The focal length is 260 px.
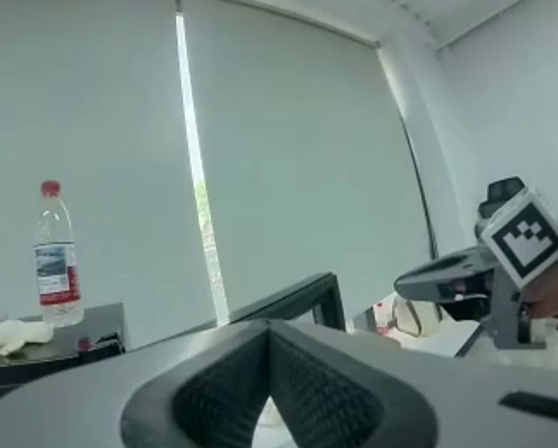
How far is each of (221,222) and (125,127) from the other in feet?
1.815

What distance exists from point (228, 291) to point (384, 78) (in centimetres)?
205.7

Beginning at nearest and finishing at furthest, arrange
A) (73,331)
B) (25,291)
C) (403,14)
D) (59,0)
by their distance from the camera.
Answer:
(73,331)
(25,291)
(59,0)
(403,14)

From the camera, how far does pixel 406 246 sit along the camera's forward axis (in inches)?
67.05

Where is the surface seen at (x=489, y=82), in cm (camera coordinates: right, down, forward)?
(215.5, -135.3, 202.4)

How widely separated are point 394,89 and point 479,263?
223.1 cm

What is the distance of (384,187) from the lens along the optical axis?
1654mm

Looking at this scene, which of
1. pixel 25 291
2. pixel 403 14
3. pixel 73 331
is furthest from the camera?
pixel 403 14

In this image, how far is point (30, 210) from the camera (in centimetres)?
68.8

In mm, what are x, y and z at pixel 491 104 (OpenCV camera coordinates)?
(2147, -1121, 2067)

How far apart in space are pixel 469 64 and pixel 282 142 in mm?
2492

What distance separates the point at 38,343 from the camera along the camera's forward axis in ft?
0.744

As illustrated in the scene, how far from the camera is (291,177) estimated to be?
4.147 ft

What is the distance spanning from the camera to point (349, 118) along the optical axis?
158.2 cm

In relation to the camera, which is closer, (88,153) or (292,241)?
(88,153)

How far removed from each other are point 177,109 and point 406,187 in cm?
161.1

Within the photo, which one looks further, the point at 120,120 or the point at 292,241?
the point at 292,241

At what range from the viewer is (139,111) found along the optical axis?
92.4cm

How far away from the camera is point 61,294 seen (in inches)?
12.51

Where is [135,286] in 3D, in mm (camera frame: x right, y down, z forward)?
(-506, 232, 856)

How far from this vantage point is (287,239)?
120.5 centimetres

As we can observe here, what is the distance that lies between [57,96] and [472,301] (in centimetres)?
132.4

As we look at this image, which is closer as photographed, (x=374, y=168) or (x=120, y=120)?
(x=120, y=120)
